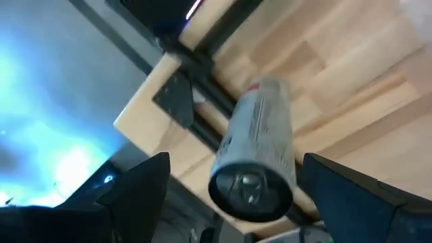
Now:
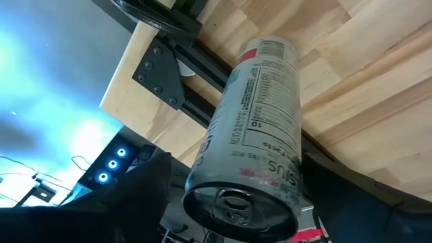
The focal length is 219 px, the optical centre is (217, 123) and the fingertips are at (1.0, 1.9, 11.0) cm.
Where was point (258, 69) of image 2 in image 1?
[262, 96]
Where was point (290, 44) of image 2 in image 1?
[282, 82]
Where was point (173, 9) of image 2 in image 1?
[195, 50]
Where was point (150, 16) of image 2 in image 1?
[176, 53]
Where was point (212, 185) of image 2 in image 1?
[233, 168]
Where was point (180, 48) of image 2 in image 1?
[196, 79]
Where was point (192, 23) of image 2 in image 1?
[208, 61]
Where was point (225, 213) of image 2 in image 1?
[239, 194]
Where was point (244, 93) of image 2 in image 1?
[253, 111]
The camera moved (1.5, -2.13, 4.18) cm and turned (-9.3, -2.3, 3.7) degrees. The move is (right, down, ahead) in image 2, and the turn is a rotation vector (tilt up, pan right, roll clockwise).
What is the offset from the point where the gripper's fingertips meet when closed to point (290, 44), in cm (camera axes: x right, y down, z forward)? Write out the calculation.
Match in image 1: (282, 82)
Lens distortion: small
With the camera's turn undone = (282, 82) rotated by (9.3, 2.3, -3.7) degrees = (291, 38)
Shift in y = 38 - 44 = -6 px, too small to triangulate
Depth by eye ~ 19.1 cm
Right of the camera = (x - centre x) * depth / focal length = (290 - 217) * 19.1 / 219 = 6.4 cm
Down from the camera = (y - centre y) * depth / focal length = (44 - 123) * 19.1 / 219 = -6.9 cm
From the fingertips = (right, down, depth) - fingertips = (6.4, -6.9, 19.1) - (1.0, 1.9, 11.0) = (5.4, -8.8, 8.1) cm
Between the fingers? no
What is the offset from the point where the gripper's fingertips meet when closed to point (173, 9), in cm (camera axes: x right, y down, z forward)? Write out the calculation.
Match in image 1: (195, 50)
Lens distortion: small
With the camera's turn undone = (195, 50) rotated by (9.3, 2.3, -3.7) degrees = (196, 10)
Shift in x = 196 - 173 = 23 px
Pixels from centre = 196 - 217 = -21 px
Depth = (focal length * move right - pixels from centre * move ahead) / shift = (219 * 1.5 - (-21) * 4.18) / 23 = (328.5 - (-87.78)) / 23 = 416.28 / 23 = 18.1 cm
Right of the camera = (x - centre x) * depth / focal length = (173 - 217) * 18.1 / 219 = -3.6 cm
Down from the camera = (y - centre y) * depth / focal length = (9 - 123) * 18.1 / 219 = -9.4 cm
From the fingertips = (right, down, depth) - fingertips = (-3.6, -9.4, 18.1) - (1.0, 1.9, 11.0) = (-4.6, -11.3, 7.1) cm
Between the fingers? no
